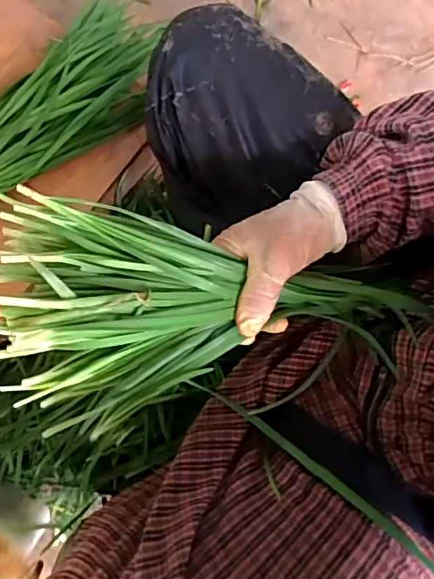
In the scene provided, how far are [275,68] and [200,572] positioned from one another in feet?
1.39

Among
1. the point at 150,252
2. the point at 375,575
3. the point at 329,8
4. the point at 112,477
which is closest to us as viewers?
the point at 150,252

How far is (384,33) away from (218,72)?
0.65 metres

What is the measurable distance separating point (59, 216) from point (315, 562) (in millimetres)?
340

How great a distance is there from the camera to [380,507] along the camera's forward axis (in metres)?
0.46

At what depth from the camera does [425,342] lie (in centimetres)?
43.1

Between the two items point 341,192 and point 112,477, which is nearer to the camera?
point 341,192

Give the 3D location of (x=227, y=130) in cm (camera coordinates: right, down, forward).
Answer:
(0.9, -14.6, 47.3)

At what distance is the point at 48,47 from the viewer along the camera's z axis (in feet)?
2.08

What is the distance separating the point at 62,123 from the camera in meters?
0.60

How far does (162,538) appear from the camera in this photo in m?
0.42

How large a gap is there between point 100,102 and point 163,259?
32.9cm

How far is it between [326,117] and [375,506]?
0.34 m

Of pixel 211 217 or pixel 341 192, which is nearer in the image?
pixel 341 192

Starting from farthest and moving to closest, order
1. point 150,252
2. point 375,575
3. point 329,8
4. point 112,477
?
point 329,8
point 112,477
point 375,575
point 150,252

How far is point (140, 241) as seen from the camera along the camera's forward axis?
0.37 metres

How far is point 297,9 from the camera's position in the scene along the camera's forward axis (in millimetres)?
964

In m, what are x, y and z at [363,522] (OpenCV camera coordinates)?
(0.123, 0.196, 0.451)

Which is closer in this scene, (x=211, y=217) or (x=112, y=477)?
(x=211, y=217)

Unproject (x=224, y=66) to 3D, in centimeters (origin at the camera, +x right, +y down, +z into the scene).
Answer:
(0.6, -19.5, 45.0)

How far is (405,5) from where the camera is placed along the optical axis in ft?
3.19

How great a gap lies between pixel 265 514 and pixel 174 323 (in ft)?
0.69

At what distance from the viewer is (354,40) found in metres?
0.95
